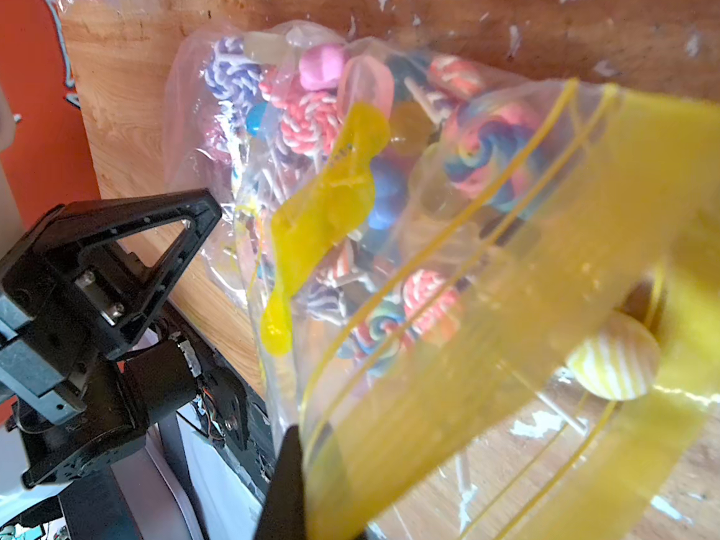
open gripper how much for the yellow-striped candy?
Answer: 2.0 centimeters.
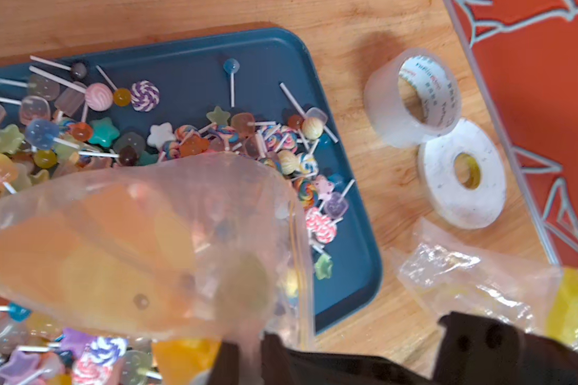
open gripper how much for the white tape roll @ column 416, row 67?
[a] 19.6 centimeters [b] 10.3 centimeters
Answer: [b] 10.3 centimeters
